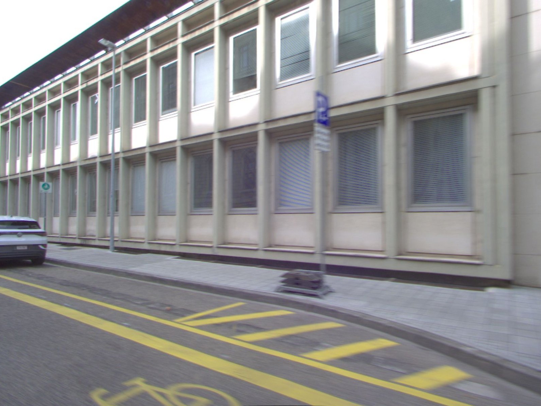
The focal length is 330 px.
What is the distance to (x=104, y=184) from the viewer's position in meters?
16.0

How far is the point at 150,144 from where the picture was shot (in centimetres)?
1366

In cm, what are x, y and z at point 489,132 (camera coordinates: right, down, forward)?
(443, -137, 657)

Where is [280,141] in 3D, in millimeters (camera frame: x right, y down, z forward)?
(309, -1782, 10086)

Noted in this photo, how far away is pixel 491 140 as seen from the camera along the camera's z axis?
258 inches

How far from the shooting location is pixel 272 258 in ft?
31.8

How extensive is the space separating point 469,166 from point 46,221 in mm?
21038

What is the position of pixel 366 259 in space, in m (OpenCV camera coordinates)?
(2.35, 1.33, 8.00)

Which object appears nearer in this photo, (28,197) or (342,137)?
(342,137)

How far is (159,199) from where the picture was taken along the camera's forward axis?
1358cm

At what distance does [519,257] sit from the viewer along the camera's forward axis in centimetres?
661

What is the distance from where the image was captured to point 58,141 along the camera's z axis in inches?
774

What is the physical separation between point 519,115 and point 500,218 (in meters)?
2.14

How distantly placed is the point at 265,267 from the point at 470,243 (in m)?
5.30

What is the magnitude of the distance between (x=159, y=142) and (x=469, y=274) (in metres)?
11.8

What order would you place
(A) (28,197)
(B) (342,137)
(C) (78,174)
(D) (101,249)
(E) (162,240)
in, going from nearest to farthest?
1. (B) (342,137)
2. (E) (162,240)
3. (D) (101,249)
4. (C) (78,174)
5. (A) (28,197)

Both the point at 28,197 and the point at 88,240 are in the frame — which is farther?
the point at 28,197

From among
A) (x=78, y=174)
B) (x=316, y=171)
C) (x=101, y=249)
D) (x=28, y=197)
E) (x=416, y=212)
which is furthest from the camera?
(x=28, y=197)

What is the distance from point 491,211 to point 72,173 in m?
19.2

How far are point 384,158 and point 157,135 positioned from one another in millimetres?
9518

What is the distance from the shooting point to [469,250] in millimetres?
6987

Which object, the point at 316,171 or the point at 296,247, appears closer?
the point at 316,171

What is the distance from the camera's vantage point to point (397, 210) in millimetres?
7760
